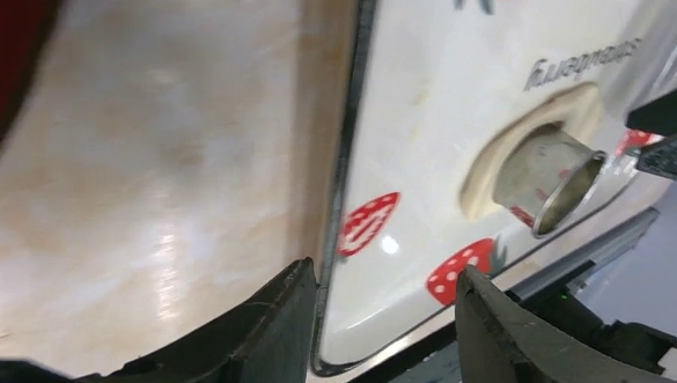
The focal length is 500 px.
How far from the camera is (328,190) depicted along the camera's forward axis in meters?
0.196

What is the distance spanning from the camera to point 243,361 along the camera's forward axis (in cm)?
7.7

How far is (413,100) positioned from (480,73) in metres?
0.039

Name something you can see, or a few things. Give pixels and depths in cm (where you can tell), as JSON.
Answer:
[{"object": "dough", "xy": [485, 166], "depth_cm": 25.4}, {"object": "ring cutter", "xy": [546, 171]}]

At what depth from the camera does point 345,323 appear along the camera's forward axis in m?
0.276

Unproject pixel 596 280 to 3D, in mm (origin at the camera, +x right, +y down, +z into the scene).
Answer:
(412, 142, 759)

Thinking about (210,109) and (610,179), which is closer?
(210,109)

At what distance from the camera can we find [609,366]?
0.250 feet

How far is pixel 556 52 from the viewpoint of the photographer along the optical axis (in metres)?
0.238

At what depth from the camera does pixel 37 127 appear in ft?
0.393

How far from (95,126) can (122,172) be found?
0.016 meters

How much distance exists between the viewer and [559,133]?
27.5 centimetres

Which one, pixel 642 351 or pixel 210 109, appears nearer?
pixel 210 109

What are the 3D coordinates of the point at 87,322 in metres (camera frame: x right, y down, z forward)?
(-0.080, 0.042, 0.165)

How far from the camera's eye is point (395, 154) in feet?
0.679

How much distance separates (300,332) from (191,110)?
0.220 ft

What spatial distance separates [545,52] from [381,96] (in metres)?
0.103

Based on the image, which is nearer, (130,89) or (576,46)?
(130,89)
